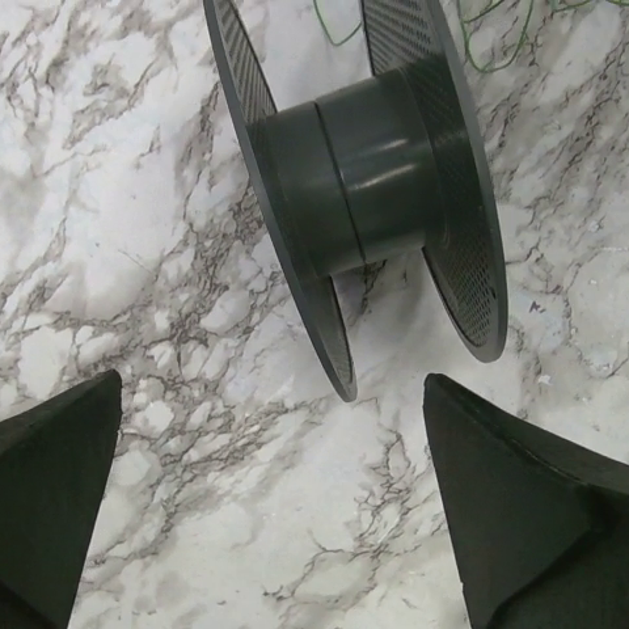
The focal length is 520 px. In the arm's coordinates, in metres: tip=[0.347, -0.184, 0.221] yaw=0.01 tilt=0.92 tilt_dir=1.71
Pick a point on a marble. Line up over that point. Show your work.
Marble: pixel (68, 229)
Going straight down, the gripper lands at: (333, 360)
Offset right in the picture ≈ -0.194 m
Offset up in the picture ≈ 0.095 m
Picture right, in the arm's axes = (cos(yaw), sin(yaw)) = (cos(0.01), sin(0.01)) = (1.000, 0.010)
Picture up, in the arm's axes = (-sin(yaw), cos(yaw)) = (-0.010, 1.000)
Move = offset right × picture right + offset up × picture up = -0.194 × (1.000, 0.010) + 0.095 × (-0.010, 1.000) = (-0.195, 0.093) m
New position = tip + move = (0.347, -0.184) + (-0.195, 0.093) = (0.152, -0.091) m
Length of the move = √((-0.195)² + 0.093²) = 0.216 m
Lined up to begin with (within 0.02 m)? 0.216 ≥ 0.02, so no
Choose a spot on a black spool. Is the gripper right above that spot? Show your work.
Black spool: pixel (371, 173)
Going straight down, the gripper lands at: (333, 360)
Offset right in the picture ≈ 0.028 m
Offset up in the picture ≈ 0.081 m
Picture right, in the arm's axes = (cos(yaw), sin(yaw)) = (cos(0.01), sin(0.01)) = (1.000, 0.010)
Picture up, in the arm's axes = (-sin(yaw), cos(yaw)) = (-0.010, 1.000)
Move = offset right × picture right + offset up × picture up = 0.028 × (1.000, 0.010) + 0.081 × (-0.010, 1.000) = (0.027, 0.081) m
New position = tip + move = (0.347, -0.184) + (0.027, 0.081) = (0.374, -0.103) m
Length of the move = √(0.027² + 0.081²) = 0.085 m
Lined up (within 0.02 m)? 0.085 ≥ 0.02, so no
